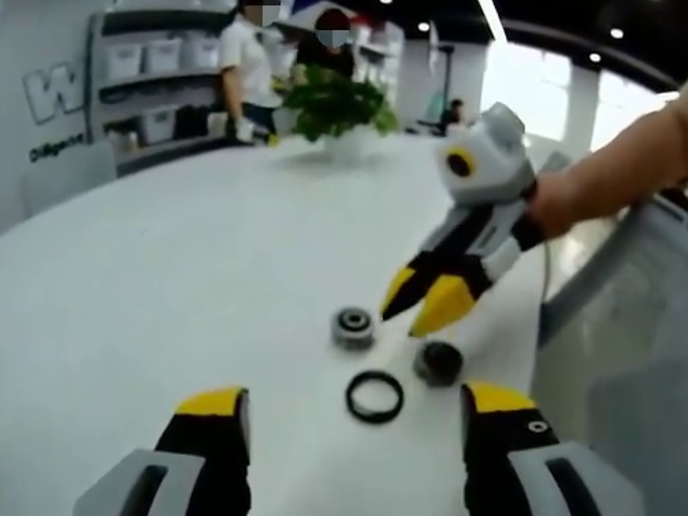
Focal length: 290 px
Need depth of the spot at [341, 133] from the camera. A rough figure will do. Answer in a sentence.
The camera is 31 inches from the spot at [341, 133].

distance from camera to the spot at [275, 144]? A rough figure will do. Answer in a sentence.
The depth is 47 inches.

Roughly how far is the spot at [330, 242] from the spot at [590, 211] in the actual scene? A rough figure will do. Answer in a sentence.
The distance is about 13 inches.

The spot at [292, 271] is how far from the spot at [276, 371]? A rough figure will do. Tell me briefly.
Looks like 6 inches.

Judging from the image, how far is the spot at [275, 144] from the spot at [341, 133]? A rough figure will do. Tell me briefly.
Best guess: 20 inches.

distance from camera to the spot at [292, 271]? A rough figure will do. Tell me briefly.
Somewhere near 14 inches.

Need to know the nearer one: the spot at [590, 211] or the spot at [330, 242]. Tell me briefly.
the spot at [590, 211]

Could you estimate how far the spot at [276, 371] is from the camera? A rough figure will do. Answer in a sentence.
It's 9 inches away.

